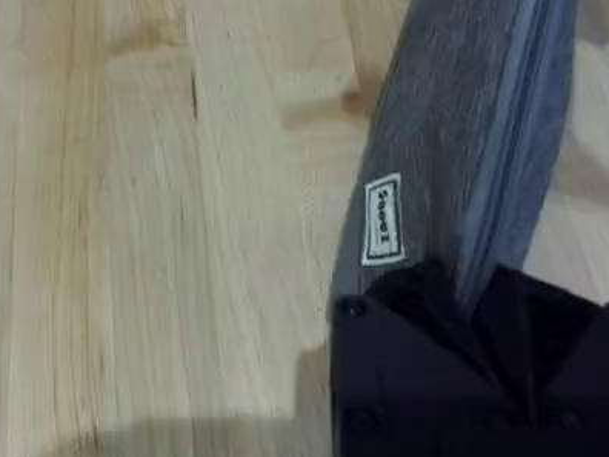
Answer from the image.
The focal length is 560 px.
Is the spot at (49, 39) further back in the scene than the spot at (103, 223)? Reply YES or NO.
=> YES
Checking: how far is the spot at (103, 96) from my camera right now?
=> 12.0 inches or so.
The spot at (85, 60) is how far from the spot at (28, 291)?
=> ~5.2 inches
